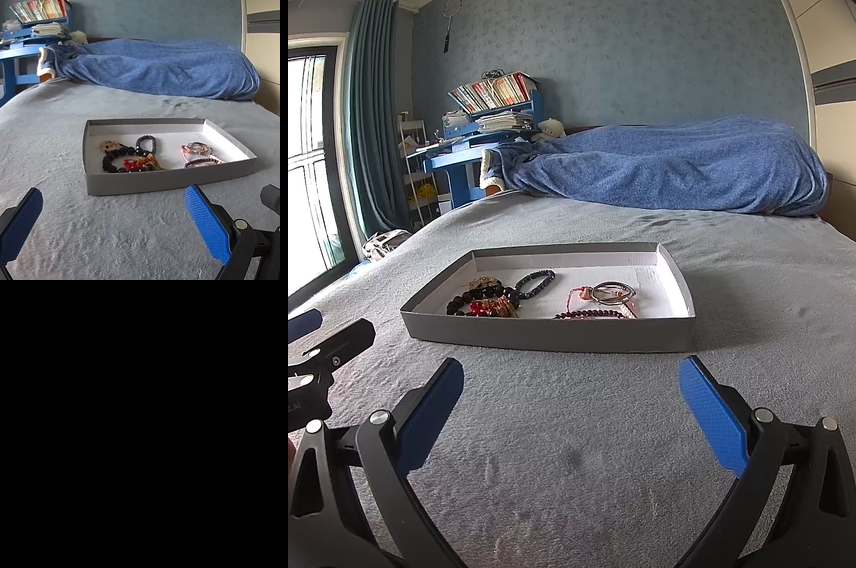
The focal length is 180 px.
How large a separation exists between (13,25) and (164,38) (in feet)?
5.10

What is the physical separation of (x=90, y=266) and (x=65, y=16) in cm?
179.7

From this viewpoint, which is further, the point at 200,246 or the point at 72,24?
the point at 72,24

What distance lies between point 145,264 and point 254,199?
0.20 metres

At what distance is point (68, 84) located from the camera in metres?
0.86

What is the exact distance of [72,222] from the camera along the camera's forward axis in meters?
0.17

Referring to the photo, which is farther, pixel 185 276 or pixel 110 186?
pixel 110 186

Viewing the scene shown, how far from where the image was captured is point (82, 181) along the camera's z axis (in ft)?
0.78

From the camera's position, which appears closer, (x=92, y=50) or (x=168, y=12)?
(x=92, y=50)

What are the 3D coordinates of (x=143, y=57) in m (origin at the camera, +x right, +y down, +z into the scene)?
(0.036, -0.544, 1.083)

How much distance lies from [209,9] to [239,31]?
0.46 metres

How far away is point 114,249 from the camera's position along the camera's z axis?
5.91 inches

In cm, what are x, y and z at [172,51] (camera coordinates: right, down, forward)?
(23.8, -59.7, 109.0)

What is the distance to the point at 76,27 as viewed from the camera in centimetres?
144.3

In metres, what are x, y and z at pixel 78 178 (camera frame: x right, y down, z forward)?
(-0.087, 0.056, 0.241)

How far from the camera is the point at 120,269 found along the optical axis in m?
0.13

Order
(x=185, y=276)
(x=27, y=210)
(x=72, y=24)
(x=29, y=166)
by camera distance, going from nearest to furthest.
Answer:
(x=27, y=210), (x=185, y=276), (x=29, y=166), (x=72, y=24)

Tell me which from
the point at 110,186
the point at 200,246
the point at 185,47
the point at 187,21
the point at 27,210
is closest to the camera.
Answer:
the point at 27,210

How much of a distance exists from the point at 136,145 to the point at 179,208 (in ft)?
0.54

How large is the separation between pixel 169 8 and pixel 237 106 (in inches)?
52.64

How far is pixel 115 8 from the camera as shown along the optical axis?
1.42 m

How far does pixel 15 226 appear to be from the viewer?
2.34 inches

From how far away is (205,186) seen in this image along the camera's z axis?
0.830ft
